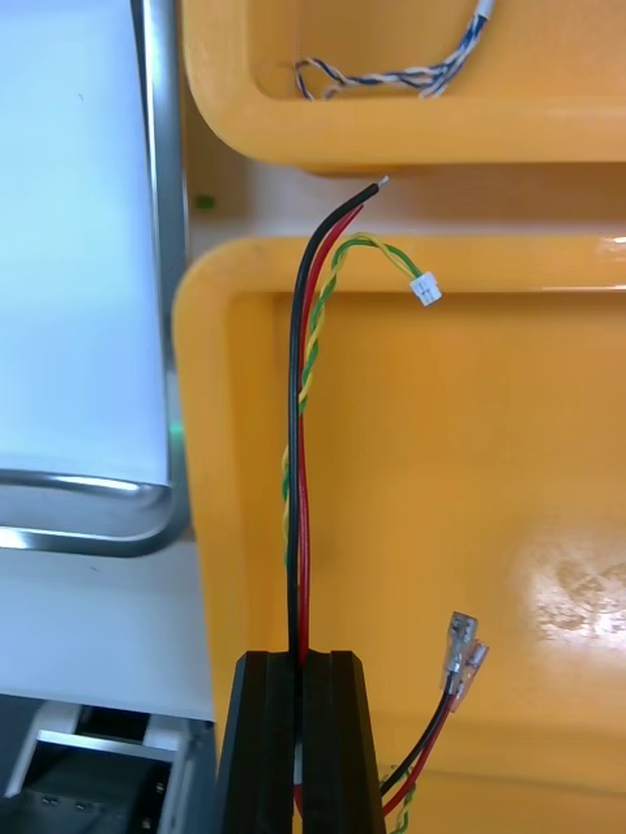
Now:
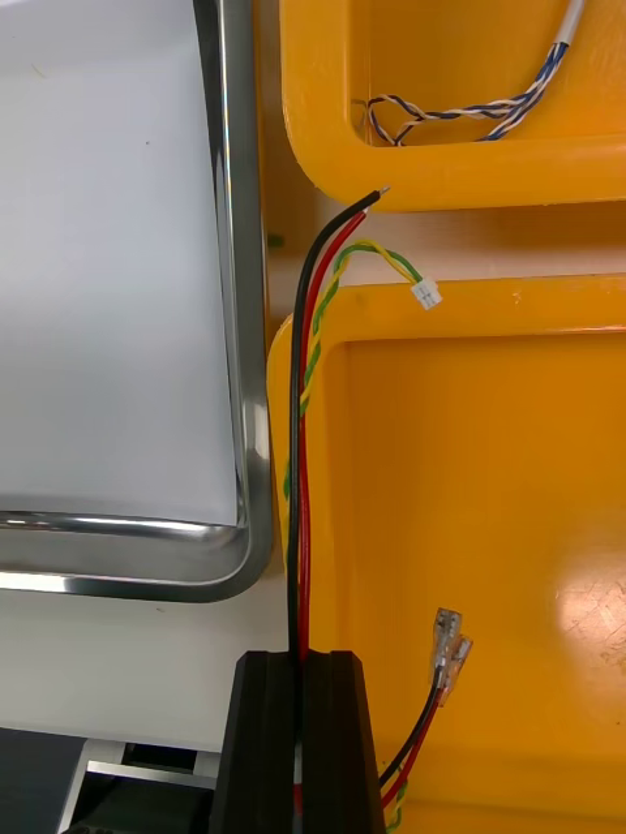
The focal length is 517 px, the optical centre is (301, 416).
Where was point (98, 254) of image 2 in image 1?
[31, 208]
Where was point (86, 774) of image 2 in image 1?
[38, 744]
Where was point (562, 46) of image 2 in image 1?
[481, 19]
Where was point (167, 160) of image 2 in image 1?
[99, 115]
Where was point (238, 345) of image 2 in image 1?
[161, 301]
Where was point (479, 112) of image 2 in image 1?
[398, 80]
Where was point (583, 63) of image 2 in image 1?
[501, 36]
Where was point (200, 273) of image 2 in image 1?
[131, 230]
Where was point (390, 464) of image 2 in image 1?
[316, 428]
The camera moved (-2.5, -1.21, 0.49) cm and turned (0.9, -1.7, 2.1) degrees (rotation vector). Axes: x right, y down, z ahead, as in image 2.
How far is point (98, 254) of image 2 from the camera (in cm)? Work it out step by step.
In image 1: (31, 208)
Lens distortion: small
Without the rotation = (31, 208) rotated by (-0.9, 1.7, -2.1) degrees = (45, 230)
Disparity in x = 45 - 98 = -53 px
Pixels from centre = 45 - 301 = -256 px
Depth = (focal length · move right - pixels from centre · move ahead) / disparity = (517 · (-2.5) - (-256) · 0.49) / (-53) = (-1292.5 - (-125.44)) / (-53) = -1167.06 / (-53) = 22.0 cm
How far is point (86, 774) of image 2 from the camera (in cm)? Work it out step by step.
In image 1: (38, 744)
Lens distortion: too large to triangulate
Depth by eye ≈ 54.2 cm
